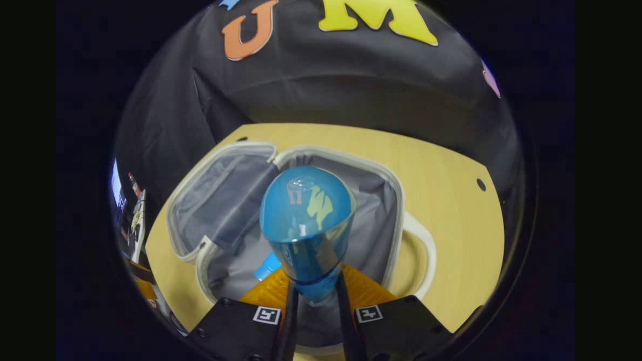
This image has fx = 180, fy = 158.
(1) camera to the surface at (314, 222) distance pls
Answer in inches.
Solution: Its depth is about 2.4 inches.
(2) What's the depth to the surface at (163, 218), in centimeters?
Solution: It's roughly 31.1 centimeters from the lens.
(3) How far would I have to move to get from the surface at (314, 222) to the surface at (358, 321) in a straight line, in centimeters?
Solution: That's roughly 5.8 centimeters.
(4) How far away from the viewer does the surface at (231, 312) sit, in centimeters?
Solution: That's 5.4 centimeters.
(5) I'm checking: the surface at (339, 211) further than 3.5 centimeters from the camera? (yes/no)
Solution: yes
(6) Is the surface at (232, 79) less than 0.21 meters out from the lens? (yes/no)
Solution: no
